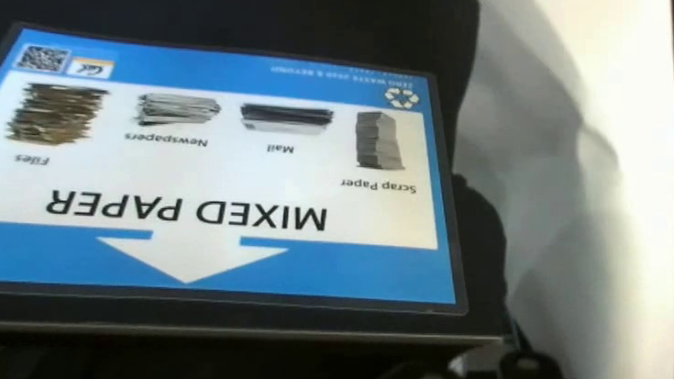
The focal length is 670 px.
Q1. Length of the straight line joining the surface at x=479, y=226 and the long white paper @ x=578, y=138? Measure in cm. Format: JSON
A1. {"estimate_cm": 28.5}

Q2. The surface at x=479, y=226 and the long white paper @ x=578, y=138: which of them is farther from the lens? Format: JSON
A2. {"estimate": "surface at x=479, y=226"}

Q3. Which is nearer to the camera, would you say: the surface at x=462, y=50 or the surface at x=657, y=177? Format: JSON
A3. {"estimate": "surface at x=657, y=177"}

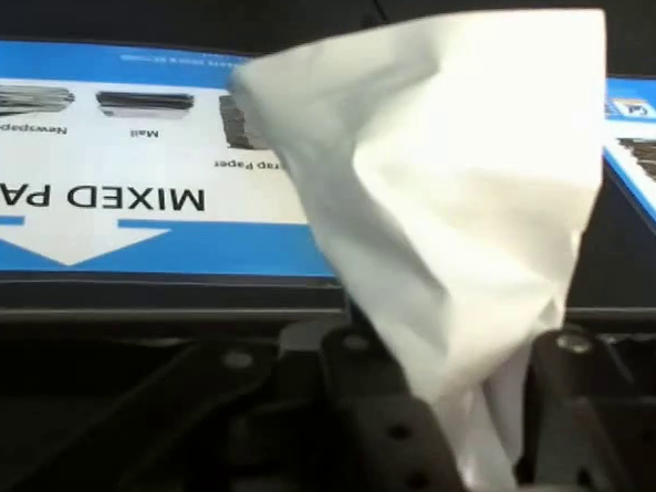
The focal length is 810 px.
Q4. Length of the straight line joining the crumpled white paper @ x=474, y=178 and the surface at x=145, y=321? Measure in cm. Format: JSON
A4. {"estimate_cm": 25.5}

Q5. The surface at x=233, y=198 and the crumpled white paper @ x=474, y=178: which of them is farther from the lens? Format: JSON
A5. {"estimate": "surface at x=233, y=198"}

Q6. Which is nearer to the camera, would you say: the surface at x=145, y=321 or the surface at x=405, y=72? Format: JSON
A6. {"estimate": "surface at x=405, y=72"}

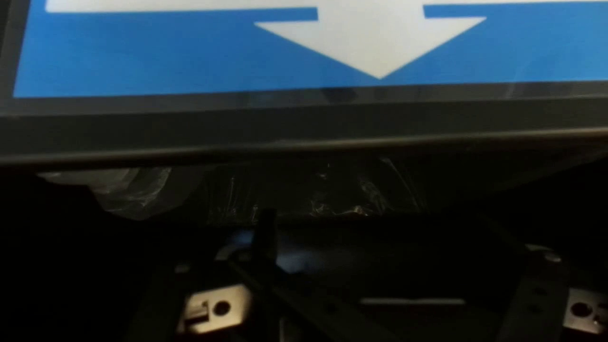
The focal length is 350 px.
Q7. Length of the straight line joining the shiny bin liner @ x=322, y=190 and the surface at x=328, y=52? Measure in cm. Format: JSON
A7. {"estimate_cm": 39.5}

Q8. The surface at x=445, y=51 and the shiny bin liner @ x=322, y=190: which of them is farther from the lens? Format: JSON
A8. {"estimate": "shiny bin liner @ x=322, y=190"}

